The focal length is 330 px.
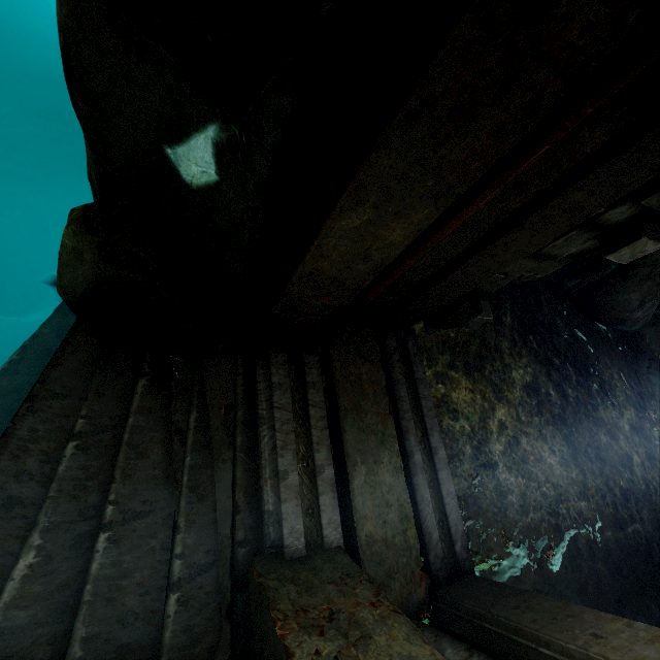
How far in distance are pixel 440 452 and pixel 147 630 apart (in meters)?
2.95

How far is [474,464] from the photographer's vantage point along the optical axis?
11.8 ft

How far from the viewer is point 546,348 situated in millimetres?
5211

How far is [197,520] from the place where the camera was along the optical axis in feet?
9.29

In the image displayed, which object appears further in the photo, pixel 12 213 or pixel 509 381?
pixel 12 213

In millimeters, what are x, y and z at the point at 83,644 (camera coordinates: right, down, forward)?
(-1856, 2360, 2480)

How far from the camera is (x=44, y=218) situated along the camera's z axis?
4895 millimetres

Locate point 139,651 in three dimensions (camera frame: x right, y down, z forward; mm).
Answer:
(-1494, 2523, 2592)

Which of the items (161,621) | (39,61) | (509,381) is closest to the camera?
(161,621)

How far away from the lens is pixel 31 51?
5.86 metres

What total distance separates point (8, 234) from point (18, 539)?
398cm

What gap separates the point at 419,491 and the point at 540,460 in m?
1.98

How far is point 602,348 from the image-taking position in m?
6.16

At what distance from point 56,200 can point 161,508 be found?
4942mm

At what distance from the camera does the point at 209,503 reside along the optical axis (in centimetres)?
291

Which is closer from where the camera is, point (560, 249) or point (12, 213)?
point (560, 249)

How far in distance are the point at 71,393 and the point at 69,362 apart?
35 centimetres

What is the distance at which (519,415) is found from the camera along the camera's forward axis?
4203mm

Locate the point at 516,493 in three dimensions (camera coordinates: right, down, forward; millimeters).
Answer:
(2072, 1820, 3674)

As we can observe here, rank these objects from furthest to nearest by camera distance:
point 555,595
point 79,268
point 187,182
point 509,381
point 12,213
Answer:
point 12,213
point 509,381
point 555,595
point 79,268
point 187,182

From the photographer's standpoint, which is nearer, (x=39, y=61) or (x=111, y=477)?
(x=111, y=477)

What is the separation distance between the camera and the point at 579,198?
206 cm

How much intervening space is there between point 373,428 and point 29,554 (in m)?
3.08
